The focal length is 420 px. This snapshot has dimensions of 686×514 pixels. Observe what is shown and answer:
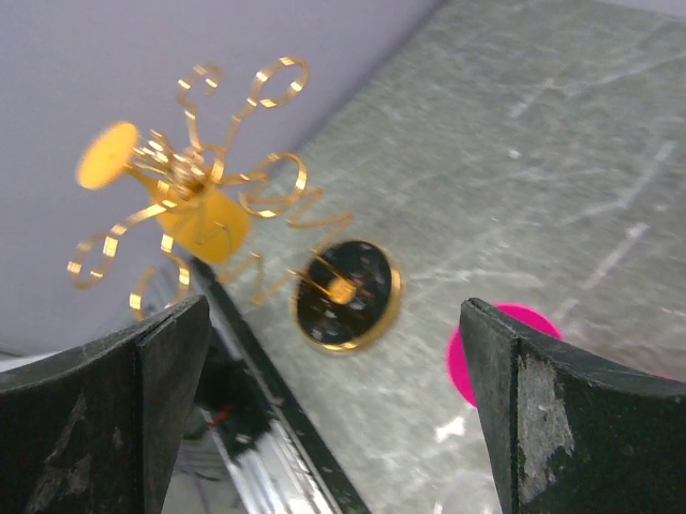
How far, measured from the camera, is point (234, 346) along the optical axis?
628 millimetres

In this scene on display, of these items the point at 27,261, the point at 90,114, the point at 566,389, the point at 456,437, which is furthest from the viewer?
the point at 27,261

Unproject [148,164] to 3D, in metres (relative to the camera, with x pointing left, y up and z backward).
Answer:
(0.152, 0.067, -0.314)

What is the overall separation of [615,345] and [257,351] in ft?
1.46

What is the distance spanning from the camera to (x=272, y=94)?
0.71m

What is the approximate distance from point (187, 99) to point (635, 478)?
2.267ft

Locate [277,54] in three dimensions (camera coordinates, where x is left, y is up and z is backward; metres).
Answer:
(0.119, 0.322, -0.674)

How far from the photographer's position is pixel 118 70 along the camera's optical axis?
1.839 feet

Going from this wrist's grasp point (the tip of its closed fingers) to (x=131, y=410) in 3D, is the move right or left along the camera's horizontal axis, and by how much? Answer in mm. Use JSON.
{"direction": "left", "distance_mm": 45}

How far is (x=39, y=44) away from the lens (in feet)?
1.64

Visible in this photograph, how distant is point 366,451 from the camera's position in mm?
477

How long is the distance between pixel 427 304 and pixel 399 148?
0.26 metres

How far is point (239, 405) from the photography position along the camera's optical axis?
0.57 m

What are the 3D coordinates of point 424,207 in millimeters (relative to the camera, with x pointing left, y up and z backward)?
(-103, 65, -585)

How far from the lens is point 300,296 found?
58.7 centimetres

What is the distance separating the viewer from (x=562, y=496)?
0.08 meters

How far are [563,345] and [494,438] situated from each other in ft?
0.12

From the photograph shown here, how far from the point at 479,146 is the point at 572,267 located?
21.8 centimetres

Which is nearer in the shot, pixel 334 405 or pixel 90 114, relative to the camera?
pixel 334 405

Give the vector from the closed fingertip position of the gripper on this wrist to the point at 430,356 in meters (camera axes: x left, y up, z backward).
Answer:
(-0.096, -0.102, -0.343)

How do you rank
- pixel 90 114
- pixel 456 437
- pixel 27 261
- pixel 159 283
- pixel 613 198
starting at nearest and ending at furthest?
1. pixel 456 437
2. pixel 613 198
3. pixel 90 114
4. pixel 27 261
5. pixel 159 283

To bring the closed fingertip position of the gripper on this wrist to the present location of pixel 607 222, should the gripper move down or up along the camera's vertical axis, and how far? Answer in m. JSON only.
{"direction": "up", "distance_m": 0.053}

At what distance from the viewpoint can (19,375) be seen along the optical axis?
75mm

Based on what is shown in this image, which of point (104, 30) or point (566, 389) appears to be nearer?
point (566, 389)

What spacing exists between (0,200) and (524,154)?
710 mm

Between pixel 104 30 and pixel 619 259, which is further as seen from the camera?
pixel 104 30

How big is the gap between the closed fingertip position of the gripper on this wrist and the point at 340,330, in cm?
39.6
